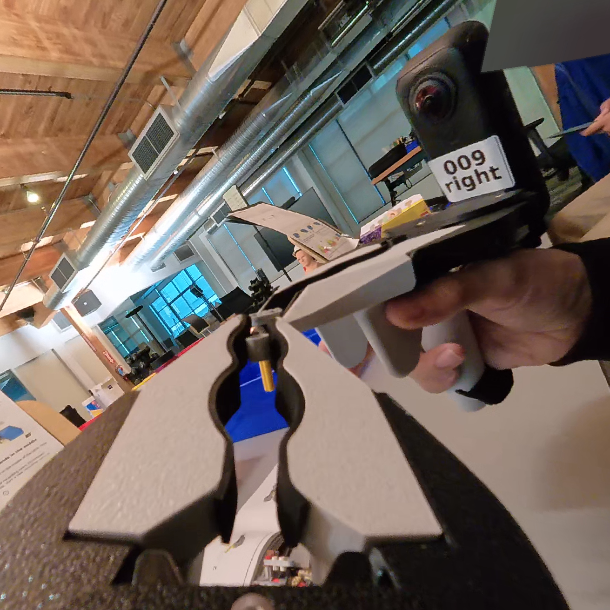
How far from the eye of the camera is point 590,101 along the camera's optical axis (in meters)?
2.535

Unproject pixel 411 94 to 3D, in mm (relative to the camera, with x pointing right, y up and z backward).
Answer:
(55, 109, -233)

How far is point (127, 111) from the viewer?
176.42 inches

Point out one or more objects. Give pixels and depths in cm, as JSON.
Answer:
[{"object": "grey table", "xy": [582, 529], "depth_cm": 21.9}]

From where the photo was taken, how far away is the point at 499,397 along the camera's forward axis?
233 mm

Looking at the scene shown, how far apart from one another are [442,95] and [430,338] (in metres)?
0.125

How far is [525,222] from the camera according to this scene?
0.195m

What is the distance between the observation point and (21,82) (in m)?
3.226

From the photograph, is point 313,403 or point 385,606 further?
point 313,403

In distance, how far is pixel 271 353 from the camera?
0.126m

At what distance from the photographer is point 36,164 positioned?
3679 mm

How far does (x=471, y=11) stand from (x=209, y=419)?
24.027ft

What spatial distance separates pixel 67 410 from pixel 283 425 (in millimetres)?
2737

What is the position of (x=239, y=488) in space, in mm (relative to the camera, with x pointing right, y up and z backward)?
(-92, -266, -490)

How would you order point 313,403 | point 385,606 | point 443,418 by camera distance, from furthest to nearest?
1. point 443,418
2. point 313,403
3. point 385,606

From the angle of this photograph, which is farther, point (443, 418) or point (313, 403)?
point (443, 418)

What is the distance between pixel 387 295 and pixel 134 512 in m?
0.133

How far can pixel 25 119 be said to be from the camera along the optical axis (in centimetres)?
355.7
